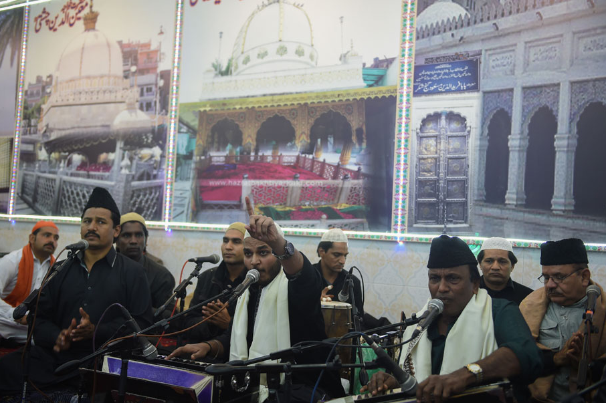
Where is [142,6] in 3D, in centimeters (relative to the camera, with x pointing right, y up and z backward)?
(-220, 269, -746)

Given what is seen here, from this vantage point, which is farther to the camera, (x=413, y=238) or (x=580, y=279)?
(x=413, y=238)

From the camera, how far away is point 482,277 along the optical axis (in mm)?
4066

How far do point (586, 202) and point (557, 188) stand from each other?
0.28 metres

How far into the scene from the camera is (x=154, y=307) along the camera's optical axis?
4780 millimetres

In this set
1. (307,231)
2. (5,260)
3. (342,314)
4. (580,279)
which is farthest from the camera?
(307,231)

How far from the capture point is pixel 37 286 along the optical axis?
16.4ft

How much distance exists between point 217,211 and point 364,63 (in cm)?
245

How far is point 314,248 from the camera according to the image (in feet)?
19.3

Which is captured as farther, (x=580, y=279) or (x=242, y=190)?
(x=242, y=190)

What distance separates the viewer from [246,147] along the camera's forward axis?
6.52 meters

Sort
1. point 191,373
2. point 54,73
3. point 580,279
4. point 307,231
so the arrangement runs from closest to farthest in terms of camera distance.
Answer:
point 191,373
point 580,279
point 307,231
point 54,73

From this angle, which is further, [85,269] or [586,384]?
[85,269]

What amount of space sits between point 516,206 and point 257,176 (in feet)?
9.43

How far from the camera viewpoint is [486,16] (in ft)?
17.9

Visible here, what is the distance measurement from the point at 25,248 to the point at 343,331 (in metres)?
3.31

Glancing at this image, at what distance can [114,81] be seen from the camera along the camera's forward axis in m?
7.60

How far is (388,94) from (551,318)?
130 inches

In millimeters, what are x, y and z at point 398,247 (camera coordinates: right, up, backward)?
(978, -473, -5558)

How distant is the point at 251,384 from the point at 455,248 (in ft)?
3.66

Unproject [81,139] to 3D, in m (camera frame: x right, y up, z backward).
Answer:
(-3.19, 0.89, -7.79)

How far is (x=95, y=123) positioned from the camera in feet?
25.3

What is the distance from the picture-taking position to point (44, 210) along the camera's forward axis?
792 cm
